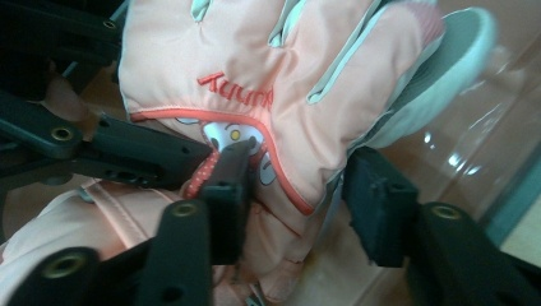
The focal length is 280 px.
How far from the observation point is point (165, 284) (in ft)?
0.151

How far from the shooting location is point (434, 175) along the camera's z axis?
15.4 centimetres

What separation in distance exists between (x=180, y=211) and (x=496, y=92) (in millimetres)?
182

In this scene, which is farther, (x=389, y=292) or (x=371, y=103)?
(x=389, y=292)

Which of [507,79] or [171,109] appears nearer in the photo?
[171,109]

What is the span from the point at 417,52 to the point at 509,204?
114 mm

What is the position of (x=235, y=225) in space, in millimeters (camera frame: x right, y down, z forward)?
(-9, 19, 72)

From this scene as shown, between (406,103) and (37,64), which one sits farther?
(37,64)

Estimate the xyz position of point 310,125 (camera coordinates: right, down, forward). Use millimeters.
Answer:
(13, -8, 86)

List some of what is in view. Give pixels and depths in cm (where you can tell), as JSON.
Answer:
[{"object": "cuff", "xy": [272, 221], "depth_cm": 9.5}, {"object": "strap", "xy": [115, 214]}]

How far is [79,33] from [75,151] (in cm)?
6.9

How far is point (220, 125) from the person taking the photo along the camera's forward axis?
0.098 metres

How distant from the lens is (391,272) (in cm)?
14.6

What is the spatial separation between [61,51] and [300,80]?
10.7 cm

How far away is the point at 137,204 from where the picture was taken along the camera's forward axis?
8.4 cm

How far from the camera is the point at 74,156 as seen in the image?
0.078m

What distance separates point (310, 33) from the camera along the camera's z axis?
86 mm

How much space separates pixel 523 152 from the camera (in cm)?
14.4
